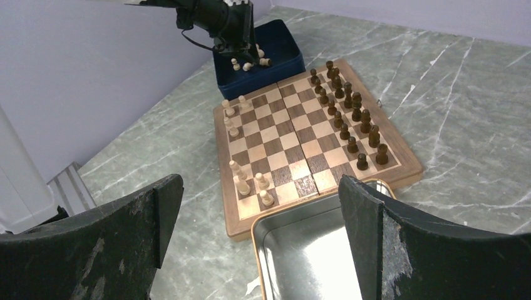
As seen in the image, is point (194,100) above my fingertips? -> yes
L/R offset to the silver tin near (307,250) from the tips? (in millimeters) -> right: 55
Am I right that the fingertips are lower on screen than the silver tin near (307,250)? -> no
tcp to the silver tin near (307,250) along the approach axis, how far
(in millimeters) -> 49
